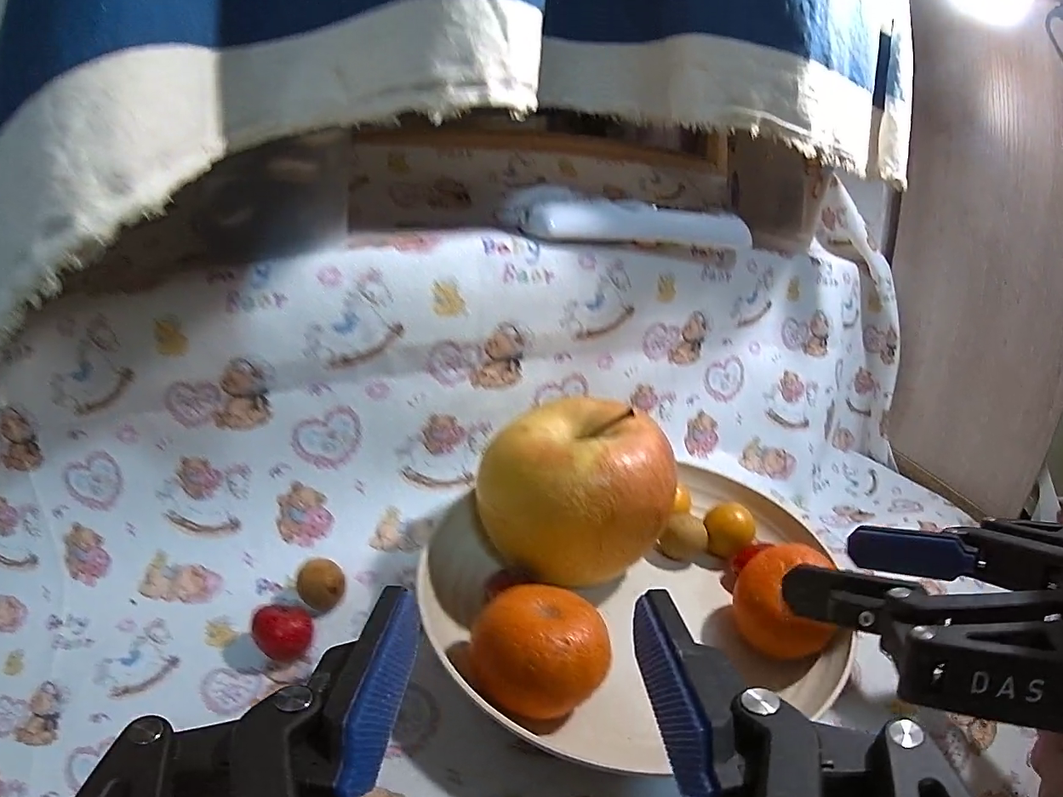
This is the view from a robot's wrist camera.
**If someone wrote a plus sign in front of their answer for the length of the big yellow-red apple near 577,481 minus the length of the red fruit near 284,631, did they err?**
no

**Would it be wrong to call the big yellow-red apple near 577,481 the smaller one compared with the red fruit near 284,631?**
yes

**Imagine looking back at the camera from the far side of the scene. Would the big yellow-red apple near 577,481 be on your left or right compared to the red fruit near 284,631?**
left

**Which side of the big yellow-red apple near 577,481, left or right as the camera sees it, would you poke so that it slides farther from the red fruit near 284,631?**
left

